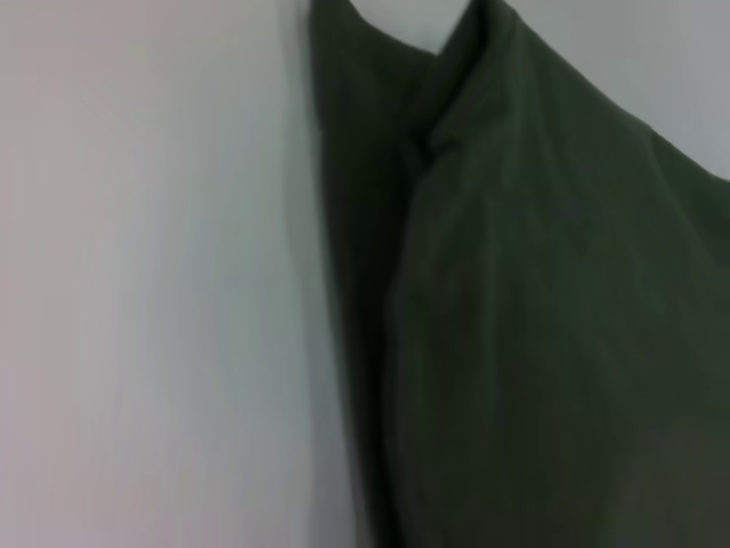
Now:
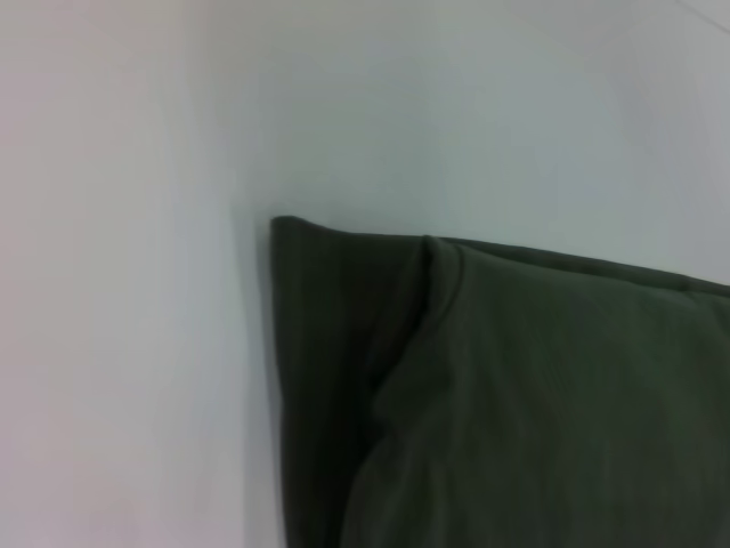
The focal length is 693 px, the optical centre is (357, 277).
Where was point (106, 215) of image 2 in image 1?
[122, 209]
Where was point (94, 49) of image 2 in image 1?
[118, 38]
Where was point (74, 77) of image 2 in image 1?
[94, 62]
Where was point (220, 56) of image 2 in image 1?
[253, 66]
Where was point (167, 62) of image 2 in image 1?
[196, 62]
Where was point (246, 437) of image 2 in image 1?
[280, 487]
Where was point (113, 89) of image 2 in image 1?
[137, 80]
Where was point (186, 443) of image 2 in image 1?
[206, 488]
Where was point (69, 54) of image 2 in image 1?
[90, 38]
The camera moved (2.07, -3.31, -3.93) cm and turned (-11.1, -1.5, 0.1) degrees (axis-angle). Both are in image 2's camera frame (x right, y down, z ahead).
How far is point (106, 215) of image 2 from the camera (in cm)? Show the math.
Match in image 1: (122, 209)
Lens distortion: small
With the camera's turn undone = (122, 209) rotated by (11.1, 1.5, -0.1) degrees = (133, 71)
Disparity in y = 71 - 215 = -144 px
Pixels from centre = 71 - 277 = -206 px
Depth = (focal length · move down - pixels from centre · move ahead) / disparity = (693 · (-3.31) - (-206) · (-3.93)) / (-144) = (-2293.83 - 809.58) / (-144) = -3103.41 / (-144) = 21.6 cm
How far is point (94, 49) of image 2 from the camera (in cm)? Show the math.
Match in image 1: (118, 38)
Lens distortion: small
With the camera's turn undone = (118, 38) rotated by (11.1, 1.5, -0.1) degrees = (117, -122)
Disparity in y = -122 - 49 = -171 px
Pixels from centre = -122 - 277 = -399 px
Depth = (focal length · move down - pixels from centre · move ahead) / disparity = (693 · (-3.31) - (-399) · (-3.93)) / (-171) = (-2293.83 - 1568.07) / (-171) = -3861.9 / (-171) = 22.6 cm
